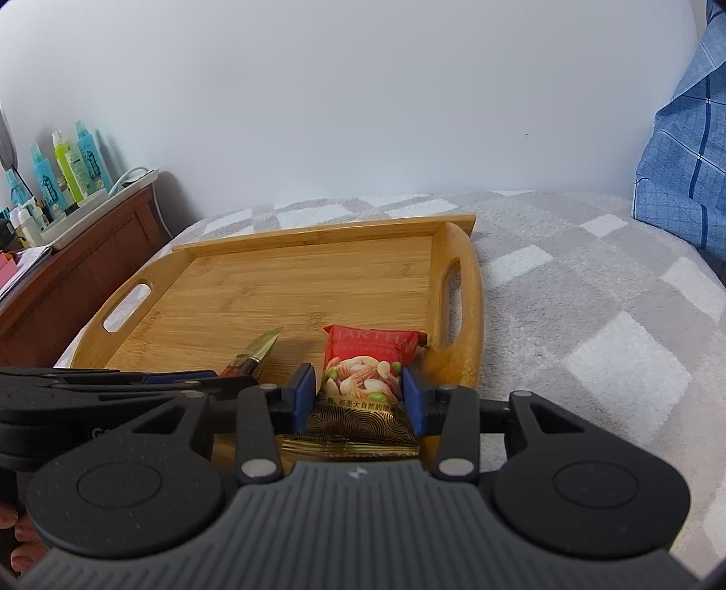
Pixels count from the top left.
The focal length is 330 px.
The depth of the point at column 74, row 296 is 0.414 metres.
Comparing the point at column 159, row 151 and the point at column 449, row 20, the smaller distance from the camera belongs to the point at column 449, row 20.
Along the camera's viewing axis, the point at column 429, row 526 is 0.042 metres out.
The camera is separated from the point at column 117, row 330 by 0.288 metres.
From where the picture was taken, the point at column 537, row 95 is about 0.372 metres away.
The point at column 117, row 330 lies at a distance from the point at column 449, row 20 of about 0.559 metres.
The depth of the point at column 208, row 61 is 0.447 metres.
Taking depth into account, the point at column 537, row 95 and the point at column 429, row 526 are 0.514 metres apart.
